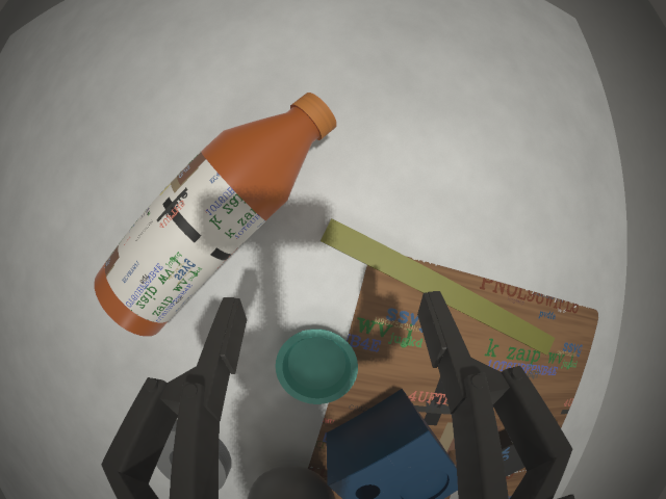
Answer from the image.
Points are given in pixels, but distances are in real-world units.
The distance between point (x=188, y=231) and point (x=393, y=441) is 166 mm.
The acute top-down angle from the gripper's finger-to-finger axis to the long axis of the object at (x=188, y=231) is 42 degrees.
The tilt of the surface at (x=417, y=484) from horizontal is 0 degrees.
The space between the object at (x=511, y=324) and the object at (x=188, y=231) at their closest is 32 mm.
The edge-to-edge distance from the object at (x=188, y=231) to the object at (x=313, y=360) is 65 mm.
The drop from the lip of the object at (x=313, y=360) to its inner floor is 9 mm.
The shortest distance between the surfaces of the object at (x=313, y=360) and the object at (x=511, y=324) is 50 mm.
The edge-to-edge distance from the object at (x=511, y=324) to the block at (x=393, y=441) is 71 mm.
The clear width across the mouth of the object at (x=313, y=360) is 46 mm.
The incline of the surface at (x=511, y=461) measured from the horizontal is 0 degrees.
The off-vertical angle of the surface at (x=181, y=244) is 63 degrees.
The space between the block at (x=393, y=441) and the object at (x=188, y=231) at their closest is 139 mm.
